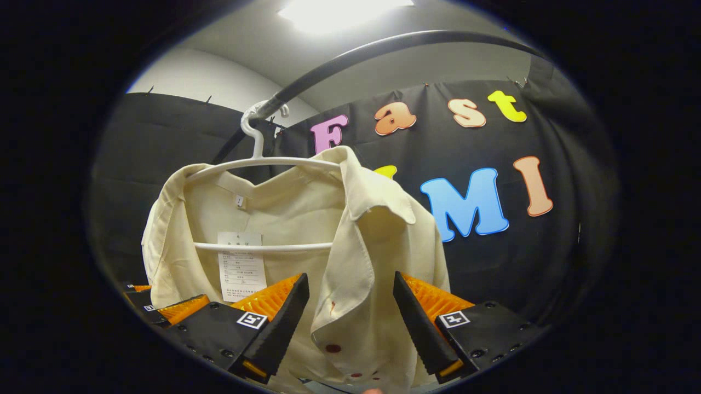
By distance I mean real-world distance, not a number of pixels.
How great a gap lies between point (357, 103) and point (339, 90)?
1708mm

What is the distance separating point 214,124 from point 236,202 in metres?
1.08

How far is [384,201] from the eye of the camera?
12.9cm

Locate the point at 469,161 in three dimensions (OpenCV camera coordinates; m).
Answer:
(0.492, -0.188, 0.597)

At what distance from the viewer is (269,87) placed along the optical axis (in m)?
1.83

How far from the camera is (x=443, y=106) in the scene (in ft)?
2.31

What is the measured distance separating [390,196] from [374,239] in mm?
48

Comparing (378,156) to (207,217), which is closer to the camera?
(207,217)

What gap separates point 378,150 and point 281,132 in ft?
2.87

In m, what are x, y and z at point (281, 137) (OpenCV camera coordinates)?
(-0.551, -0.565, 1.195)

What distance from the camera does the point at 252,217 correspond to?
0.17m

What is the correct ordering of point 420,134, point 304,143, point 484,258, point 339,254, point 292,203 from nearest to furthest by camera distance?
point 339,254 < point 292,203 < point 484,258 < point 420,134 < point 304,143

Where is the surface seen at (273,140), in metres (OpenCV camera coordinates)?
(-0.612, -0.534, 1.178)

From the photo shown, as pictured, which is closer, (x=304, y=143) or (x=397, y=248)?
(x=397, y=248)

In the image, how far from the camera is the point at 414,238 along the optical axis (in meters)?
0.17

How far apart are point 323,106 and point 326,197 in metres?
3.04

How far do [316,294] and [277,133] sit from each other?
1418mm

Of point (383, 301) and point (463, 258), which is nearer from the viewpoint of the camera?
point (383, 301)

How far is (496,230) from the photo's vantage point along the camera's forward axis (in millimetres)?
483

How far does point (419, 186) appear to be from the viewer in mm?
679

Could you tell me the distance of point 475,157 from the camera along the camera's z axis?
585 mm

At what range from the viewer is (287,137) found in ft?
3.78

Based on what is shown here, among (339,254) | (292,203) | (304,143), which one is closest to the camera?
(339,254)
